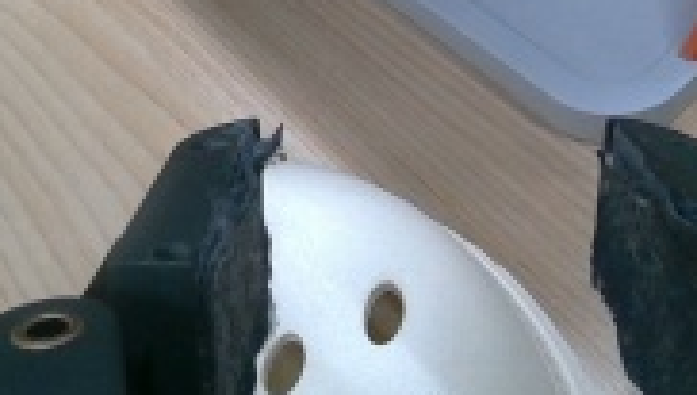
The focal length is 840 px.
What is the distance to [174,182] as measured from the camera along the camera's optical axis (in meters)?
0.085

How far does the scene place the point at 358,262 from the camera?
0.136 metres

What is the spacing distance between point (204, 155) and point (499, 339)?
63 millimetres

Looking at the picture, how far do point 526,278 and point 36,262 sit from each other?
12.9cm

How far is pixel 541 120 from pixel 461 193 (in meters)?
0.029

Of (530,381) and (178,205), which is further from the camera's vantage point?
(530,381)

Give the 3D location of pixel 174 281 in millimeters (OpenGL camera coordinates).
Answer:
(-15, -7, -71)

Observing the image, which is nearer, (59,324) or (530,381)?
(59,324)

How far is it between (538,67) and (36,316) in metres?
0.163

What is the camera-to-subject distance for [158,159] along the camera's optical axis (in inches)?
9.18

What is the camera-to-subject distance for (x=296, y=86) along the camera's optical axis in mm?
235

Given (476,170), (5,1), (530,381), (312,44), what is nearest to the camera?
(530,381)

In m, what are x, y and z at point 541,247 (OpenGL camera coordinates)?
(0.046, -0.012, -0.198)

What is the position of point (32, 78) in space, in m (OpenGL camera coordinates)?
(-0.098, 0.037, -0.258)

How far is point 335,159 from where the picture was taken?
22.1 centimetres

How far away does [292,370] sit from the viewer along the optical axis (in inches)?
5.15

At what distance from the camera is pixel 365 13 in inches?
9.55

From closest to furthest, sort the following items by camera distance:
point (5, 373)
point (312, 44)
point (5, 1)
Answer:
1. point (5, 373)
2. point (312, 44)
3. point (5, 1)

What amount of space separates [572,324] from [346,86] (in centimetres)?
8.9

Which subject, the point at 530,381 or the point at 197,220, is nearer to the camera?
the point at 197,220

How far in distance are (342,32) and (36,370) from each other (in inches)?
7.40

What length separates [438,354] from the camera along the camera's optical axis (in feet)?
0.422

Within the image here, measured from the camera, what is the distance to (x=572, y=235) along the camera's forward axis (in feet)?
0.649
